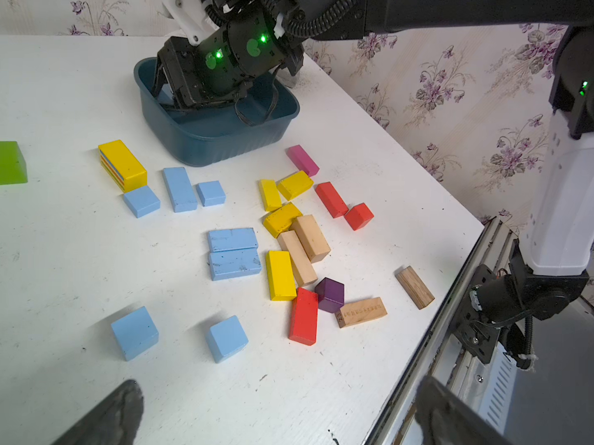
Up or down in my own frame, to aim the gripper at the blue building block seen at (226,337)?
down
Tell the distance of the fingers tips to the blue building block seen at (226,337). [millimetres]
191
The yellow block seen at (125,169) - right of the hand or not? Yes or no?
no
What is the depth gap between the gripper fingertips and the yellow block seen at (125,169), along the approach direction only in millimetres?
265
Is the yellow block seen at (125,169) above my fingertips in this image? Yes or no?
yes
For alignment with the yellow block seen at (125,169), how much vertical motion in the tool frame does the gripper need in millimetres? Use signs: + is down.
-4
